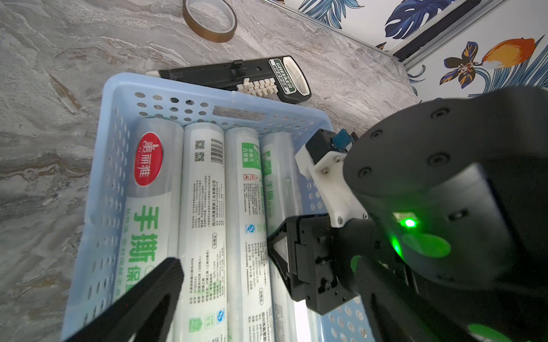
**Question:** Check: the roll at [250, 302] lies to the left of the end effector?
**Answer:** Yes

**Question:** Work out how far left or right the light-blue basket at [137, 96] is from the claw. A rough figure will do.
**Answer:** 128 mm left

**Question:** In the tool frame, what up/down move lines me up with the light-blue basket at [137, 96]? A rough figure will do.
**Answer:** 58 mm up

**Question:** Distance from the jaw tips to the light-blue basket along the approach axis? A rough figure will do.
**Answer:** 130 mm

